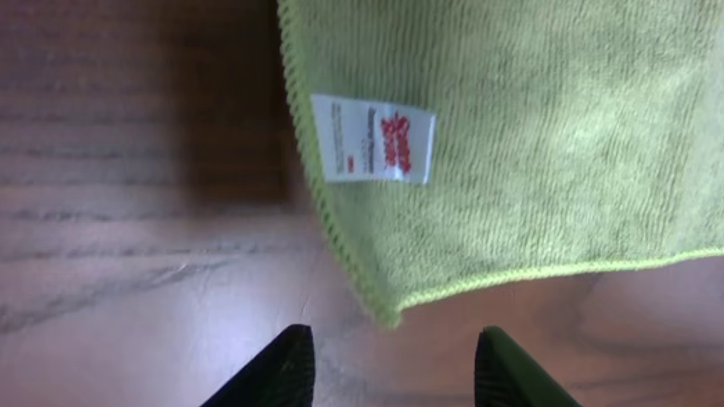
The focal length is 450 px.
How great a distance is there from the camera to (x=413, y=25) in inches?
4.70

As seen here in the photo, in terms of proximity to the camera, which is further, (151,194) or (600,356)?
(600,356)

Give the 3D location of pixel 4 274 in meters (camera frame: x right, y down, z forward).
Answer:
(-0.084, 0.017, 0.112)

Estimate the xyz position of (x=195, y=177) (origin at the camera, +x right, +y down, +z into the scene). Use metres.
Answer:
(-0.042, -0.007, 0.117)

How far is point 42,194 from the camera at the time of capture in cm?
10.9

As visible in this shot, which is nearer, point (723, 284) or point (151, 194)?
point (151, 194)

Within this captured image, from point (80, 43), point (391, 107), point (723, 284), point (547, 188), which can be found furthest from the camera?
point (723, 284)

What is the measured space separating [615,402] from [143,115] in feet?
0.706

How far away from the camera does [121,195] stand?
11.3cm

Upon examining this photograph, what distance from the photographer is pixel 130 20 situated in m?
0.102

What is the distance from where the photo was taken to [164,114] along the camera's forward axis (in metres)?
0.110

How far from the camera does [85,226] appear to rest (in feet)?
0.371

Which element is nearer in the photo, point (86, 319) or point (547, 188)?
point (86, 319)

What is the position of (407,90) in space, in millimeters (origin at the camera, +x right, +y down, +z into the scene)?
(13, -32, 125)

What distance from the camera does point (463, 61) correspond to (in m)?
0.126

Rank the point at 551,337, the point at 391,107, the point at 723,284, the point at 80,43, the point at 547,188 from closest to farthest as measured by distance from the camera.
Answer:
the point at 80,43 < the point at 391,107 < the point at 547,188 < the point at 551,337 < the point at 723,284

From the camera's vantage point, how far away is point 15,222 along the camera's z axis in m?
0.109

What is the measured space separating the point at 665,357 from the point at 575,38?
154 millimetres

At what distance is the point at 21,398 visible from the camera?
122mm

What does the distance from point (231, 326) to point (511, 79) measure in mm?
109

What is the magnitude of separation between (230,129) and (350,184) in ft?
0.114

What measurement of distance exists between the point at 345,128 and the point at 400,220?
3.4cm

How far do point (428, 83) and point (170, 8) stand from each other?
0.219ft
